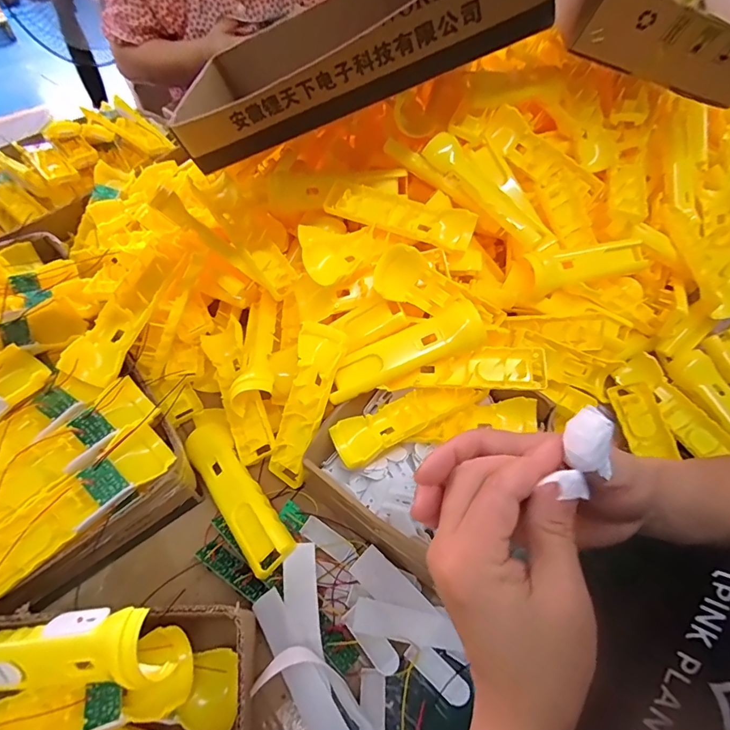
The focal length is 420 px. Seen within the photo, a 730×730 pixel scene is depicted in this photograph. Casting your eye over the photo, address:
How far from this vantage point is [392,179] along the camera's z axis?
49.6 cm

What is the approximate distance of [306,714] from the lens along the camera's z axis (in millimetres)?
330

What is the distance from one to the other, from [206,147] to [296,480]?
39.1 centimetres

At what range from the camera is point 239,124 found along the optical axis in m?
0.462

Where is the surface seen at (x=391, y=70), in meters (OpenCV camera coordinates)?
(0.027, -0.295, 0.419)

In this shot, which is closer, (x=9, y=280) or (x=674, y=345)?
(x=9, y=280)

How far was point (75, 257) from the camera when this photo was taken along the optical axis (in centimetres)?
53.6

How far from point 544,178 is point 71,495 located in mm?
597

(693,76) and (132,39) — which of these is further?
(132,39)

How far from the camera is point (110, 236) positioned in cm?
52.3

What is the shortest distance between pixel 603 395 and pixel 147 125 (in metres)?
0.821

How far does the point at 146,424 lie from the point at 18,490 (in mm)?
102

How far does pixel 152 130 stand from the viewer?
71.8cm

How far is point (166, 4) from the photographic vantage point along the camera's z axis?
31.64 inches

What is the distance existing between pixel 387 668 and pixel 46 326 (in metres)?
0.447

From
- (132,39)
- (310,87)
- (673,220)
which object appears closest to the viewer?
(310,87)

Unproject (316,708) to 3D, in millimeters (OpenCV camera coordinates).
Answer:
(-37, 268, 329)

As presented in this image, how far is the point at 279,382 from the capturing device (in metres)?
0.445

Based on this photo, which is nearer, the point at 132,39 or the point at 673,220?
the point at 673,220

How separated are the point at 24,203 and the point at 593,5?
0.763m

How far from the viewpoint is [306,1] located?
0.895 metres

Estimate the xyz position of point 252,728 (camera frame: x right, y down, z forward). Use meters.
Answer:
(-0.086, 0.279, 0.325)

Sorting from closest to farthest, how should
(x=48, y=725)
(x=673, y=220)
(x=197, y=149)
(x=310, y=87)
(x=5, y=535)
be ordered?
(x=48, y=725), (x=5, y=535), (x=310, y=87), (x=197, y=149), (x=673, y=220)
